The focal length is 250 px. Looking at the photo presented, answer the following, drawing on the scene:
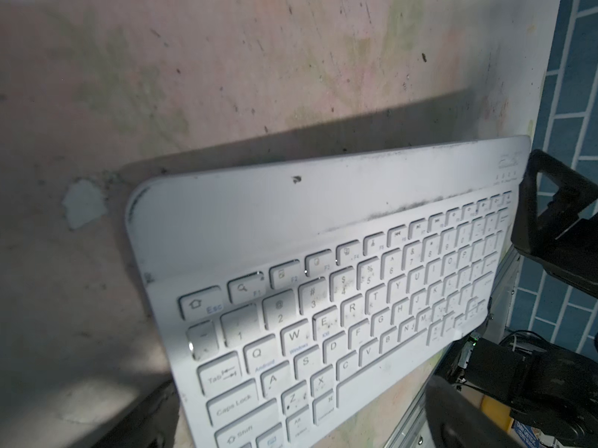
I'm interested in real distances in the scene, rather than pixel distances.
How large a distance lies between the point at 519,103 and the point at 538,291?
43.7cm

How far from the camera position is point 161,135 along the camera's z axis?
0.075 m

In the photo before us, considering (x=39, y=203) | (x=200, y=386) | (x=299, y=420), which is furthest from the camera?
(x=299, y=420)

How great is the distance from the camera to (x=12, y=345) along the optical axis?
62 millimetres

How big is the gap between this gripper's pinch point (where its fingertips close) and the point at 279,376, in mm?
14

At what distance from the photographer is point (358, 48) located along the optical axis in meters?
0.118

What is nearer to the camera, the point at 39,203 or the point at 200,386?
the point at 39,203

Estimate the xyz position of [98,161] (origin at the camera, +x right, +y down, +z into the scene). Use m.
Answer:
(-0.052, -0.015, 0.067)

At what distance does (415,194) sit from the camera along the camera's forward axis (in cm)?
12.4

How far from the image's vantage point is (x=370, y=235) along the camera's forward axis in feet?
0.373

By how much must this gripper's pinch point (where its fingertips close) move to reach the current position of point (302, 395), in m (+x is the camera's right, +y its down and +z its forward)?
(0.000, 0.017, 0.018)

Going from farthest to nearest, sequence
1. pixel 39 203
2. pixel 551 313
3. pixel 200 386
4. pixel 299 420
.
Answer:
pixel 551 313
pixel 299 420
pixel 200 386
pixel 39 203

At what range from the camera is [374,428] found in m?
0.220

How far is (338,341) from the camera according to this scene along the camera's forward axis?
11.7 cm

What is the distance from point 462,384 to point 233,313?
0.395m

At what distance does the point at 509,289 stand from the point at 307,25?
65.0 centimetres

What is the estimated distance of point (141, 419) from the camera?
68 mm

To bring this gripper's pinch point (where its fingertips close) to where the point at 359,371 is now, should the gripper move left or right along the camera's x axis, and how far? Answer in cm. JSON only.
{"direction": "right", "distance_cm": 3.1}

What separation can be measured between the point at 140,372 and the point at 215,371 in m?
0.024

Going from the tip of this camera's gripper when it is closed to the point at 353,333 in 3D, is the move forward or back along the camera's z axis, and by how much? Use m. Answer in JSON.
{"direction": "forward", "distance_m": 0.030}

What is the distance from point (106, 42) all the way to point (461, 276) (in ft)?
0.677

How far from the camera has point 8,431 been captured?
0.064 m

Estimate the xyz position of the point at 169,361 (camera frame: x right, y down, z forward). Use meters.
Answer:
(-0.042, 0.042, 0.080)

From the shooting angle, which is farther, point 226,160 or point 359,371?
point 359,371

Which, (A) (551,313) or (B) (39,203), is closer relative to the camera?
(B) (39,203)

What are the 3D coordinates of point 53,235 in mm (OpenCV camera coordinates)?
(-62, 3, 64)

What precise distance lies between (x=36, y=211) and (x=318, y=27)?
0.107 m
